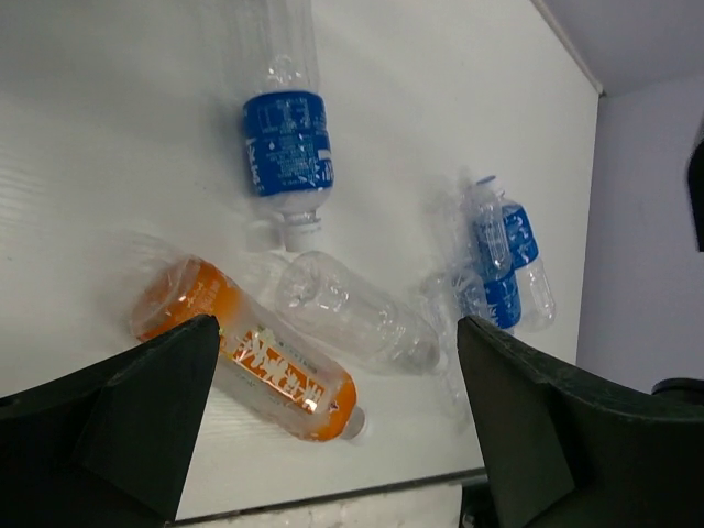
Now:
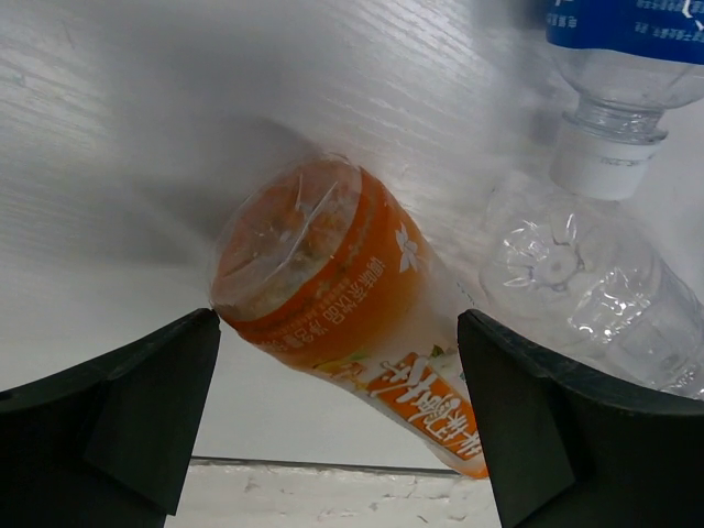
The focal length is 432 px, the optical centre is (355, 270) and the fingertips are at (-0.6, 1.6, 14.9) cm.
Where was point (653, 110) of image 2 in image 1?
[311, 210]
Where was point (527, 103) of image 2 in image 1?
[264, 226]
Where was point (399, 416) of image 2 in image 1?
[256, 377]
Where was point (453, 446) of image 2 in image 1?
[298, 400]
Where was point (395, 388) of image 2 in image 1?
[248, 356]
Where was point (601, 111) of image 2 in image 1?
[292, 216]
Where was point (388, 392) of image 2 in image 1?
[245, 359]
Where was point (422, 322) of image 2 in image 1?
[248, 312]
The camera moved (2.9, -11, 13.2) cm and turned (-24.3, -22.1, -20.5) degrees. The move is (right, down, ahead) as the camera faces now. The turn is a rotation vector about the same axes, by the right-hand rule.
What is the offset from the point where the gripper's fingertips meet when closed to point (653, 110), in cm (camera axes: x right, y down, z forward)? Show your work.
Match in image 1: (311, 210)
Lens distortion: small
With the camera's turn undone = (311, 210) rotated by (24.3, 22.1, 20.5) degrees = (557, 10)
Shift in y = 10 - 110 = -100 px
Pixels from centre = 10 - 270 = -260 px
Depth = (focal length * move down - pixels from centre * move ahead) / shift = (432 * (-11) - (-260) * 13.2) / (-100) = (-4752 - (-3432)) / (-100) = -1320 / (-100) = 13.2 cm
Right of the camera ~ 9.3 cm
Down from the camera ~ -5.0 cm
From the fingertips = (right, down, depth) - fingertips = (9.3, -5.0, 13.2) - (-0.6, 1.6, 14.9) = (9.9, -6.6, -1.7) cm
If I closed now, would that point be between the fingertips? no
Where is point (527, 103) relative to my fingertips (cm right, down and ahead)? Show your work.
Match in image 1: (264, 226)
Lens distortion: small
With the camera's turn undone = (264, 226) rotated by (24.3, 22.1, 20.5) degrees = (493, 18)
Shift in y = 18 - 103 = -85 px
Pixels from centre = 18 - 270 = -252 px
Depth = (focal length * move down - pixels from centre * move ahead) / shift = (432 * (-11) - (-252) * 13.2) / (-85) = (-4752 - (-3326.4)) / (-85) = -1425.6 / (-85) = 16.8 cm
Right of the camera = (x - centre x) * depth / focal length = (527 - 355) * 16.8 / 432 = 6.7 cm
Down from the camera = (y - centre y) * depth / focal length = (103 - 270) * 16.8 / 432 = -6.5 cm
From the fingertips = (right, down, depth) - fingertips = (6.7, -6.5, 16.8) - (-0.6, 1.6, 14.9) = (7.3, -8.1, 1.9) cm
If I closed now, would that point be between the fingertips? no
